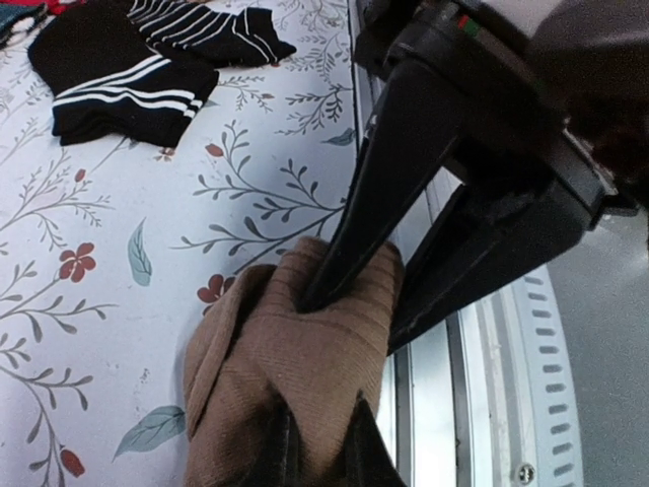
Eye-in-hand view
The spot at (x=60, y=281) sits 11.1 centimetres from the camera.
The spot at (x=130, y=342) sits 10.9 centimetres from the camera.
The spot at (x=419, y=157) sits 7.8 centimetres from the camera.
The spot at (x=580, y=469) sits 11.9 centimetres from the camera.
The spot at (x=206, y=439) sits 8.1 centimetres from the camera.
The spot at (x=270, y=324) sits 9.4 centimetres from the camera.
